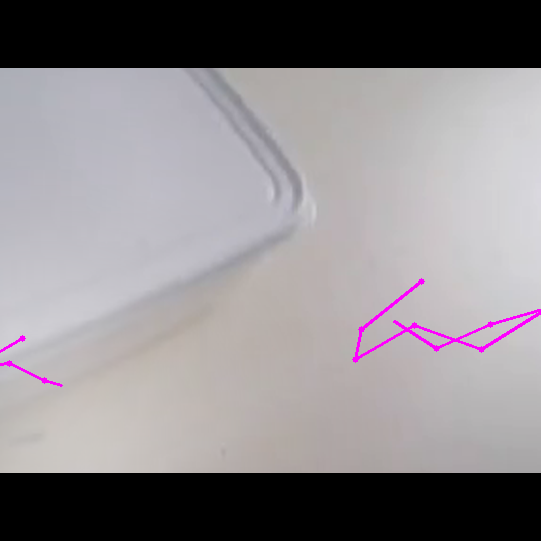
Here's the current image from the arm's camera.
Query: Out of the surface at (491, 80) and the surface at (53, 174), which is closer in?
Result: The surface at (53, 174).
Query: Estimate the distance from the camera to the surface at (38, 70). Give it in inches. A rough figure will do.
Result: 14 inches.
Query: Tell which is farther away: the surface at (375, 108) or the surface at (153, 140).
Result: The surface at (375, 108).
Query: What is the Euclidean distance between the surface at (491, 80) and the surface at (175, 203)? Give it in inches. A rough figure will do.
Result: 11 inches.
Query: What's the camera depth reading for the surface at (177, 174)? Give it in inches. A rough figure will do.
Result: 13 inches.
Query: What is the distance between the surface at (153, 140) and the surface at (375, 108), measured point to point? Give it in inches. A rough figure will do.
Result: 7 inches.
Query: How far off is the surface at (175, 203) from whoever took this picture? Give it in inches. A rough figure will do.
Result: 13 inches.
